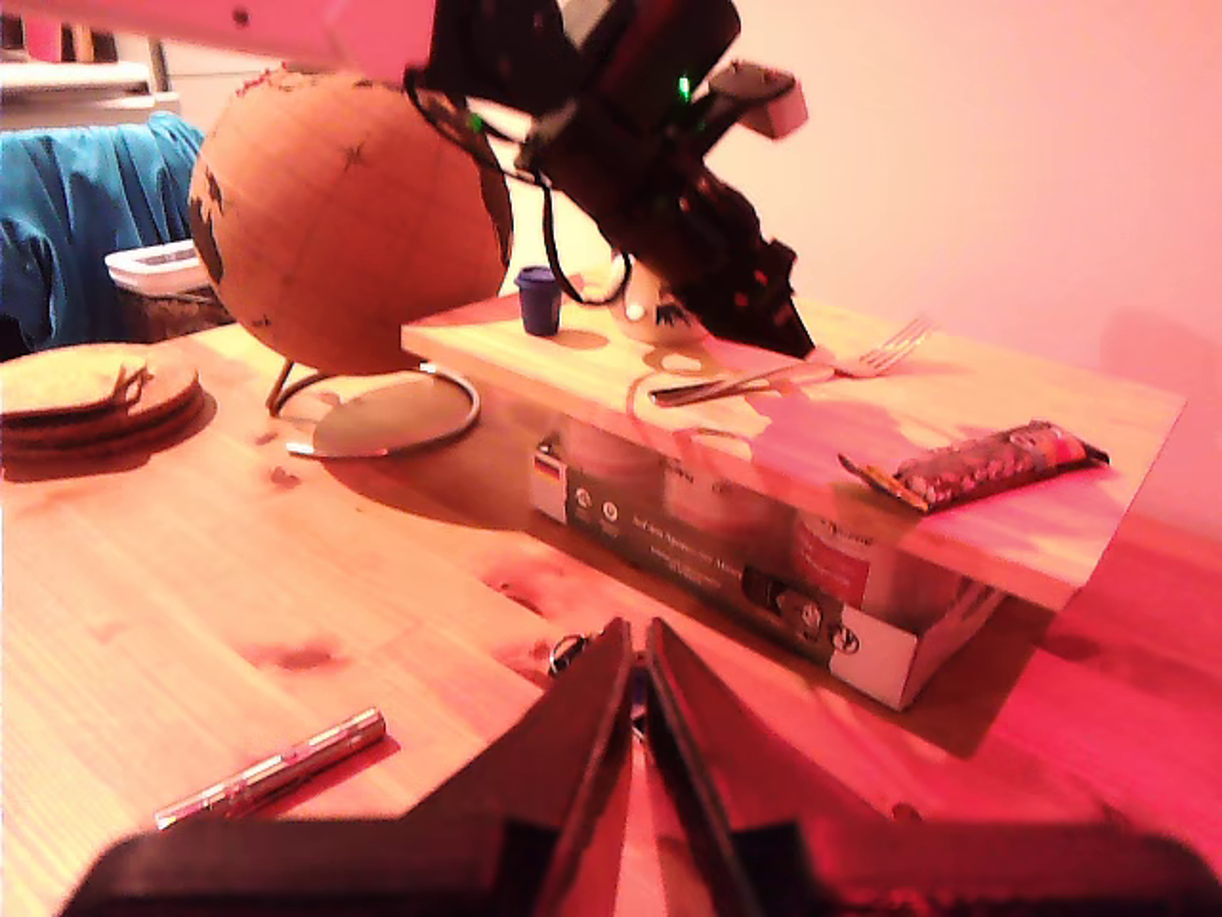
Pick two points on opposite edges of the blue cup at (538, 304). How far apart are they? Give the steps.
Physical size ≈ 4.8 cm
Edge pixels: (538, 266), (538, 335)
Apparent size = 335 − 266 = 69 px
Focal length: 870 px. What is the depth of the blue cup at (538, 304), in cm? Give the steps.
Distance from the camera = focal length × physical size / apparent size = 870 × 4.8 / 69 = 60.5 cm
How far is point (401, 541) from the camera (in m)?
0.632
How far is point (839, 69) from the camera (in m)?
0.751
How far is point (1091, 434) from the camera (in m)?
0.514
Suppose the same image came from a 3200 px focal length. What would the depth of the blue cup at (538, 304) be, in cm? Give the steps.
Distance from the camera = focal length × physical size / apparent size = 3200 × 4.8 / 69 = 222.6 cm
